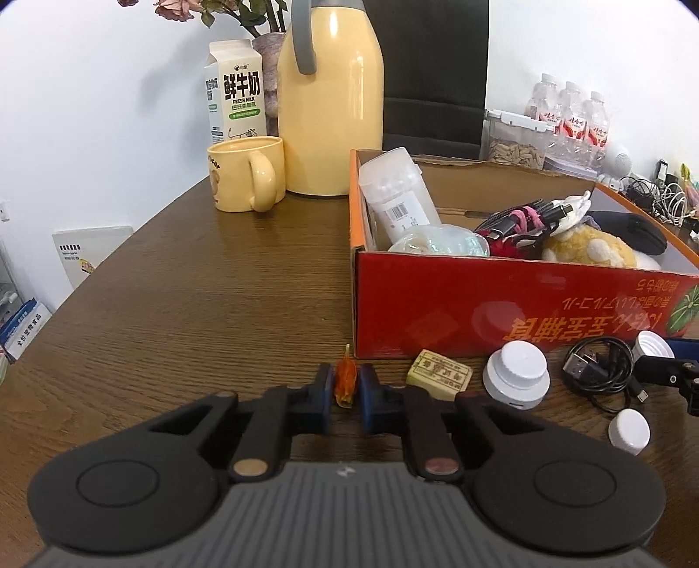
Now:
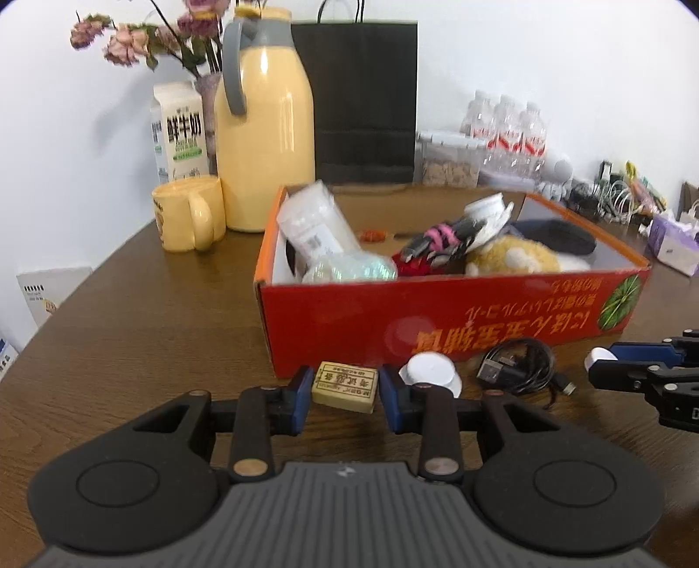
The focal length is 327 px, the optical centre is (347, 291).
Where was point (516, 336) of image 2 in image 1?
[598, 331]
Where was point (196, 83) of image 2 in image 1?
[255, 42]
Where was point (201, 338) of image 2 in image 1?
[265, 307]
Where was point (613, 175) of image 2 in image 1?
[668, 175]
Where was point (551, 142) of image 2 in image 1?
[613, 135]
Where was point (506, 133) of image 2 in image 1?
[570, 121]
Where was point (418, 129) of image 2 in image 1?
[487, 106]
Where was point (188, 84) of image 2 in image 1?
[247, 42]
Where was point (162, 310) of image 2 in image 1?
[218, 274]
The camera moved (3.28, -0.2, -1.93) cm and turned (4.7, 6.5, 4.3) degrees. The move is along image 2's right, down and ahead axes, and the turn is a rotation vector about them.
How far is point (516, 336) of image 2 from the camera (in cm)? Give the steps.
Same point in image 1: (598, 331)
Lens distortion: too large to triangulate
Estimated depth ≈ 20.7 cm
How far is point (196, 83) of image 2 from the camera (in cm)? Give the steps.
Same point in image 1: (255, 42)
Lens distortion: too large to triangulate
Estimated depth ≈ 42.3 cm
